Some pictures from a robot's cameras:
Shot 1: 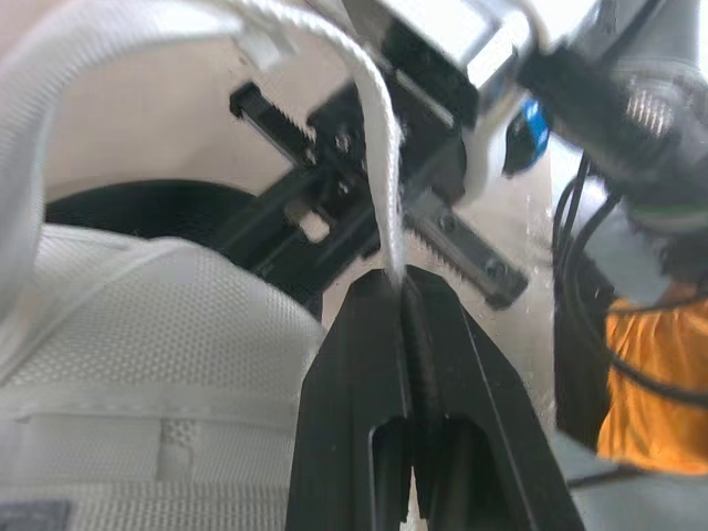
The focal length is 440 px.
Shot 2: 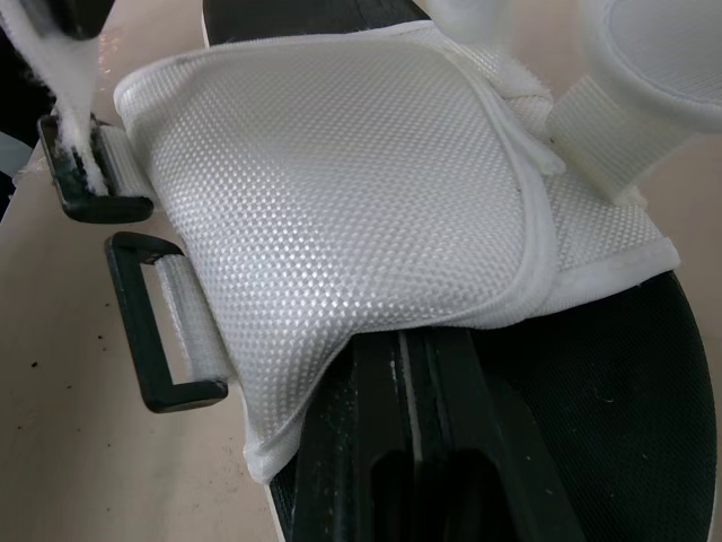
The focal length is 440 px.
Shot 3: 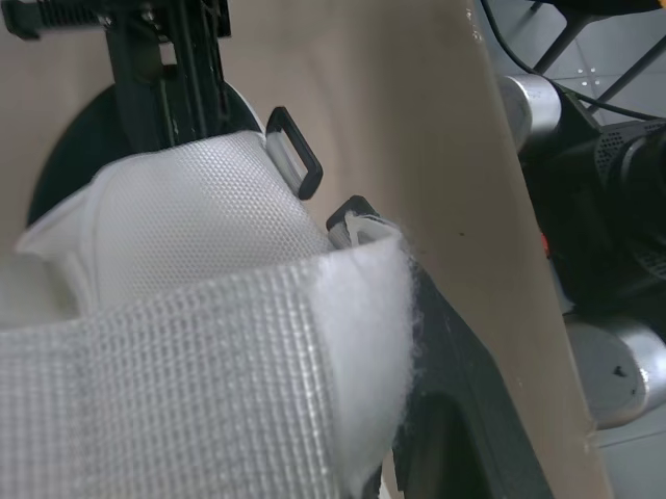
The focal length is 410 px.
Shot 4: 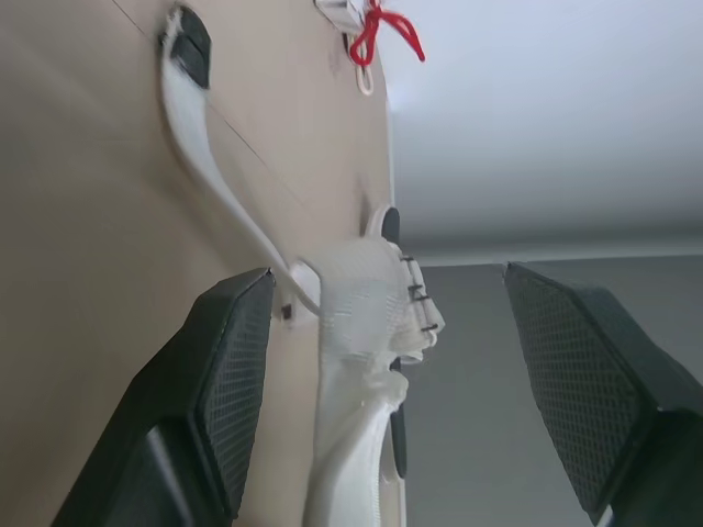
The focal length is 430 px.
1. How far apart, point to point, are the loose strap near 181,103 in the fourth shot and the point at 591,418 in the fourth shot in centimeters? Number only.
15.2
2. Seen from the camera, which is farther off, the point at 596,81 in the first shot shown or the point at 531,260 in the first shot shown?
point at 531,260 in the first shot shown
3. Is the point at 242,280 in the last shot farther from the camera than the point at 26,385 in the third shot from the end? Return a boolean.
false
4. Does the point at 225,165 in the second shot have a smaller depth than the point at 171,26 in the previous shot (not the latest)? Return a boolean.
true
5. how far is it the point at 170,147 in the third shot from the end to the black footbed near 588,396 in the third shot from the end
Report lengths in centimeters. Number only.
9.9
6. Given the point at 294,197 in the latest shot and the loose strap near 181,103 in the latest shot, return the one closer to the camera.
loose strap near 181,103 in the latest shot
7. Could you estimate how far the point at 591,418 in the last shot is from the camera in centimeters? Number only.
6.8
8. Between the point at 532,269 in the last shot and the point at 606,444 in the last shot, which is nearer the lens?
point at 606,444 in the last shot
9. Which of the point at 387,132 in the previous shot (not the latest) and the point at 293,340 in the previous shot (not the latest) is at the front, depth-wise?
point at 293,340 in the previous shot (not the latest)
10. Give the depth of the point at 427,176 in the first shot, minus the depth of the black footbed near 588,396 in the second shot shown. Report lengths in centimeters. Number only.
3.1
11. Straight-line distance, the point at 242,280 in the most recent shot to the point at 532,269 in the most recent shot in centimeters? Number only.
6.3
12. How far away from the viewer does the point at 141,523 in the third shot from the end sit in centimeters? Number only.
11.9
